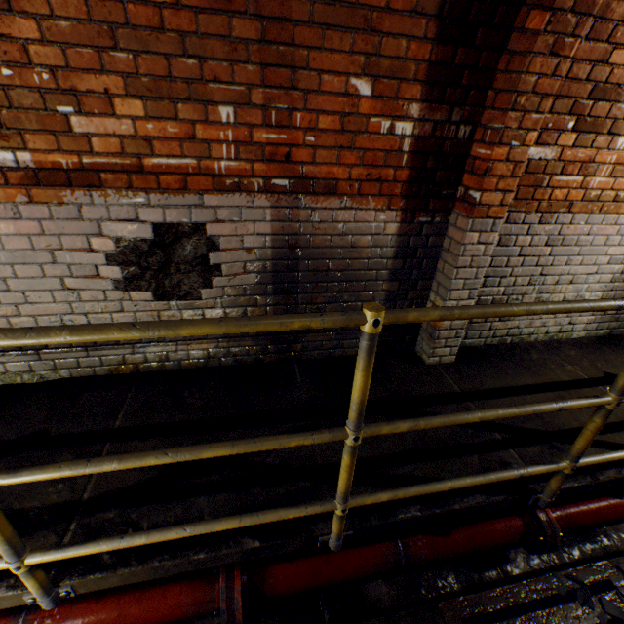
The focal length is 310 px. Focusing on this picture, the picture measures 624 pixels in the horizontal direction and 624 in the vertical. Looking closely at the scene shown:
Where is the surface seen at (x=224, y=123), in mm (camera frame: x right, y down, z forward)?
(-497, -1075, 1777)

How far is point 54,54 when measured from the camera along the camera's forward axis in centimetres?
149

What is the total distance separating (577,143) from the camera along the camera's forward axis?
224 centimetres

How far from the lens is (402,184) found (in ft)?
7.09

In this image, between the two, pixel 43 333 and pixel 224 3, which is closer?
pixel 43 333

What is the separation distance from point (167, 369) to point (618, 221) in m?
4.01

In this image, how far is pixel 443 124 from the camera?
1998mm

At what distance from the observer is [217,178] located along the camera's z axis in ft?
6.31

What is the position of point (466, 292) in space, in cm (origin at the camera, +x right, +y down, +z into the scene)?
(123, -15, 247)

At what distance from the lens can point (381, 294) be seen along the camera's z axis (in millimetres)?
2588

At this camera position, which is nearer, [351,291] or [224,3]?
[224,3]

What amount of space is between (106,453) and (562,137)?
364 centimetres

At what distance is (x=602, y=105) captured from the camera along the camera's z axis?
6.95 ft

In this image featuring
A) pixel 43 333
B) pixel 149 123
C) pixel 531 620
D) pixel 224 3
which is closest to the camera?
pixel 43 333

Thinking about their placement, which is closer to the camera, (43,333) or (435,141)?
(43,333)

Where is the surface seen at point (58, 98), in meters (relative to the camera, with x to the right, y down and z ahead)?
(-1.29, -1.08, 1.59)

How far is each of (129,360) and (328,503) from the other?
1880 millimetres

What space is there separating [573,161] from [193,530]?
10.9ft

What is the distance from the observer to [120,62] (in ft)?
5.09

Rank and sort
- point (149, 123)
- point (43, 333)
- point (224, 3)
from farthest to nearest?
point (149, 123) → point (224, 3) → point (43, 333)

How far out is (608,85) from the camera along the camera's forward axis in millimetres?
2045

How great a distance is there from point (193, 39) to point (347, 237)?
1.38 meters

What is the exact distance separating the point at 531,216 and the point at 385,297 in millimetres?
1315
